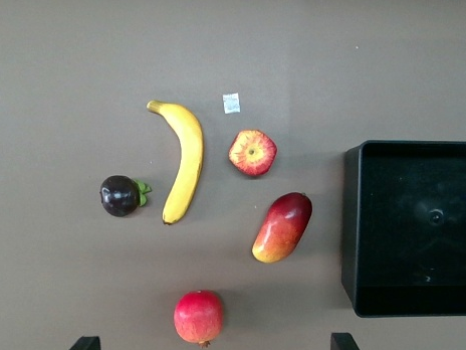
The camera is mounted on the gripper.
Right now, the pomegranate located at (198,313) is 17.2 inches from the gripper tips.
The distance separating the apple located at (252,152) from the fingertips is 16.4 inches.
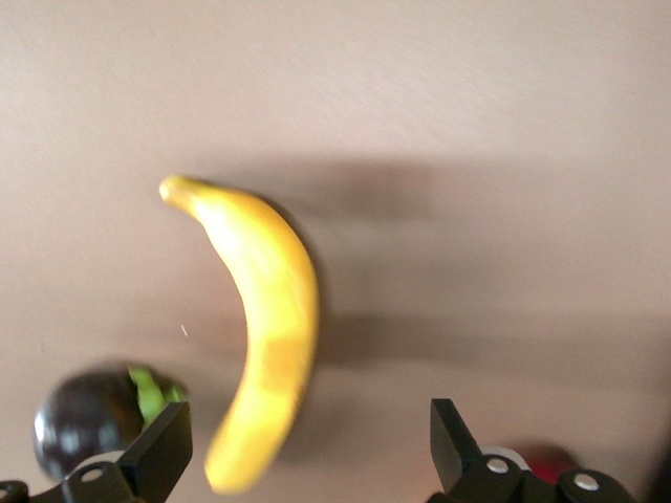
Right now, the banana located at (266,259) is 2.9 inches from the gripper tips.
